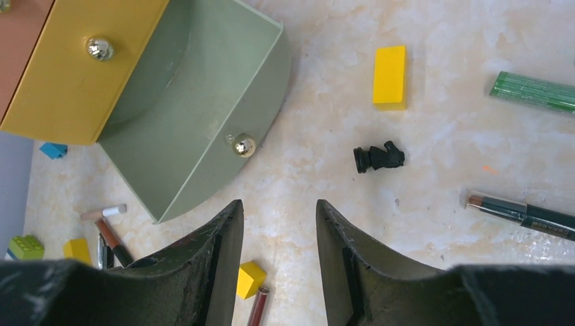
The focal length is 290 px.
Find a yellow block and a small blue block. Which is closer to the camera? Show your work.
Yellow block: pixel (390, 78), depth: about 25.0 cm
Small blue block: pixel (56, 153), depth: about 53.3 cm
Comparison: 25.0 < 53.3
Closer to the camera: yellow block
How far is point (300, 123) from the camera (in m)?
0.32
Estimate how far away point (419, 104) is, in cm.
26.0
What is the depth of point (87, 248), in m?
0.48
